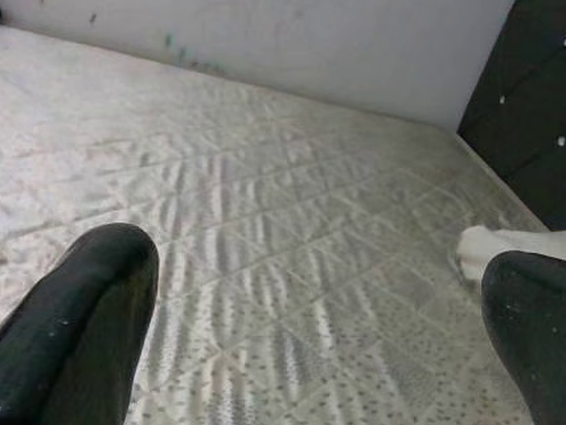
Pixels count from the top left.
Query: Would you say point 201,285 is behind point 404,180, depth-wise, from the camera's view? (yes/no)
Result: No.
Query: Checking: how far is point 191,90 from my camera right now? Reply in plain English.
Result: Seen from the camera, point 191,90 lies at a depth of 1272 mm.
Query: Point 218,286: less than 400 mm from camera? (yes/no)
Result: No.
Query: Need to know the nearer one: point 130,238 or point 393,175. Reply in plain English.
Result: Of point 130,238 and point 393,175, the lower depth value goes to point 130,238.
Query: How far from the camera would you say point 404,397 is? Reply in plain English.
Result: Measured from the camera, point 404,397 is 606 mm away.
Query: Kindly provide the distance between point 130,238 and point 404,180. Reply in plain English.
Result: The estimated distance from point 404,180 to point 130,238 is 1103 mm.
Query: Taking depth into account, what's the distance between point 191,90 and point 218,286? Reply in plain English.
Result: Going straight from point 191,90 to point 218,286 covers 712 mm.
